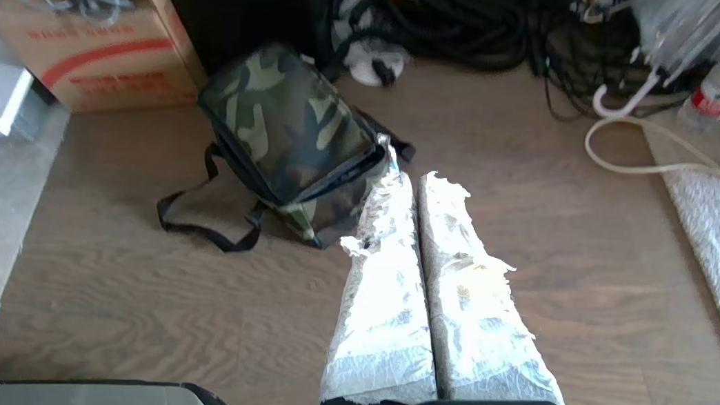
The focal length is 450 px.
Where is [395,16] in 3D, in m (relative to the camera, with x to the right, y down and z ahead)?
(0.079, -0.410, 0.993)

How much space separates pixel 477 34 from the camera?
969 millimetres

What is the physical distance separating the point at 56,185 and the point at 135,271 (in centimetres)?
28.6

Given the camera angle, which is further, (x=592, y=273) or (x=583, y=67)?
(x=583, y=67)

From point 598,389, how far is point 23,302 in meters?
0.960

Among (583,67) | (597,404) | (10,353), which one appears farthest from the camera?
(583,67)

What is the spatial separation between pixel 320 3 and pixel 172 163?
1.432 feet

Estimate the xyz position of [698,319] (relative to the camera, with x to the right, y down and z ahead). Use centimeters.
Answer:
(52.6, 18.2, 66.4)

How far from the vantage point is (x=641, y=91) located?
2.653 feet

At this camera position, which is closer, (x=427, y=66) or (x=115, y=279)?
(x=115, y=279)

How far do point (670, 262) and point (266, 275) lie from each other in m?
0.678

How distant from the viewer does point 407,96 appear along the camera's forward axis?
94.7cm

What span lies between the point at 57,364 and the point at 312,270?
1.438 ft

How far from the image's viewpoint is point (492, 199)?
2.640 feet

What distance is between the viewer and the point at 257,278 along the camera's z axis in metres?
0.773

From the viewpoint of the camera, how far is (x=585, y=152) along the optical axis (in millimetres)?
835

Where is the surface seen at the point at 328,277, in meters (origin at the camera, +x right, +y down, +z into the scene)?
(-0.053, 0.129, 0.762)

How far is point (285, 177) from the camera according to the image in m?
0.666

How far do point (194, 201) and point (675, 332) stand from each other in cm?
85.1

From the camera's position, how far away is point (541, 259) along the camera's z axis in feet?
2.421

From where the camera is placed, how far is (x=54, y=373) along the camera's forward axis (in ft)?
2.362

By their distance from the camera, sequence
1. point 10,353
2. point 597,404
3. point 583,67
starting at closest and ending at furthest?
point 597,404 < point 10,353 < point 583,67

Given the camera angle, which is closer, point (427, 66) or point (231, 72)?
point (231, 72)
